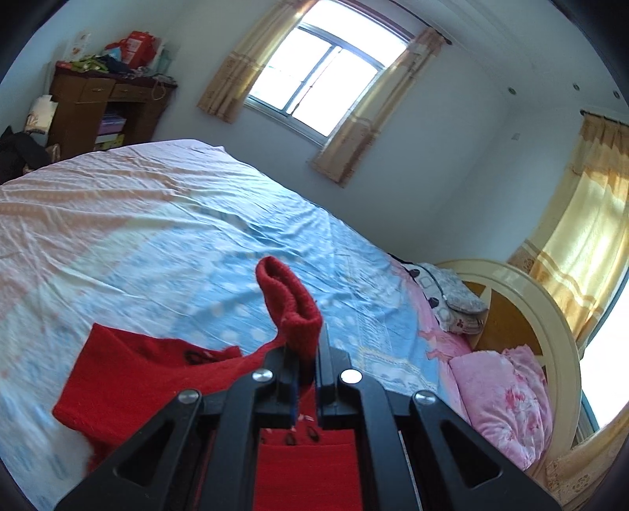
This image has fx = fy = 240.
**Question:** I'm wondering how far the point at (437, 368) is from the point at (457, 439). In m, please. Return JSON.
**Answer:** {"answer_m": 0.743}

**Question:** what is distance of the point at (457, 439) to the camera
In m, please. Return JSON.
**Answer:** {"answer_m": 0.044}

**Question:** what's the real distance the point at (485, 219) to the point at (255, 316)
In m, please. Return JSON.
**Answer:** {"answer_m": 1.809}

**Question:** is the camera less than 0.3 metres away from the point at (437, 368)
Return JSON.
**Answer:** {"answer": false}

